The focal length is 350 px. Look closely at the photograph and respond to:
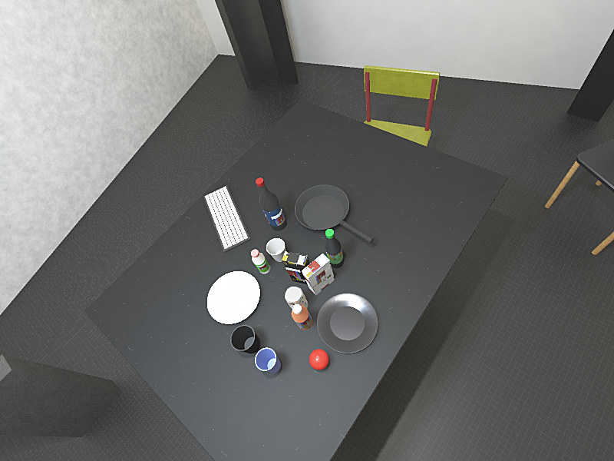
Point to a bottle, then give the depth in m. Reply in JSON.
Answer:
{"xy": [333, 250], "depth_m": 1.265}

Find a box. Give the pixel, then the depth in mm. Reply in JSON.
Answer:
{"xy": [318, 274], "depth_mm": 1239}

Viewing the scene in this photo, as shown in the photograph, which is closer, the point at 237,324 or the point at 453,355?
the point at 237,324

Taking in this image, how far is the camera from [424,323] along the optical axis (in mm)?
2011

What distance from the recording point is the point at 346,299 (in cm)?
130.2

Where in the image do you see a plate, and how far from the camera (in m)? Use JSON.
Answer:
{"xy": [233, 297], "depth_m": 1.397}

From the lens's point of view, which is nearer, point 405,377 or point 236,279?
point 236,279

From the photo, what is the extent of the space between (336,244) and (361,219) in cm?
28.1

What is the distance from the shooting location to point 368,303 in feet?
4.177

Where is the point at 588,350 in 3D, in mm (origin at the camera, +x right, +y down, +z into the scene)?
(1461, 624, 1795)

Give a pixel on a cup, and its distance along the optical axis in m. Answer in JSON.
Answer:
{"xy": [276, 248], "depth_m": 1.457}

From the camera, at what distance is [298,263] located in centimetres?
121.7

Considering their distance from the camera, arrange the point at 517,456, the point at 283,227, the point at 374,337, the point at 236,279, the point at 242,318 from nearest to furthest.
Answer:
the point at 374,337
the point at 242,318
the point at 236,279
the point at 283,227
the point at 517,456

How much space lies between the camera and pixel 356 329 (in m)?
1.244

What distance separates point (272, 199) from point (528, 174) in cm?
199.4

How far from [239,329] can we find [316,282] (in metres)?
0.321

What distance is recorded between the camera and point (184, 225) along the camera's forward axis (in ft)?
5.394

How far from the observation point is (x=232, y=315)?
4.443ft

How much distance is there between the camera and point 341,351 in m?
1.201

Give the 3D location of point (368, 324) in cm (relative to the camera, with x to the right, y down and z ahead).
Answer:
(22.2, 33.8, 124.1)

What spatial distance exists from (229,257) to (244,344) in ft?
1.275
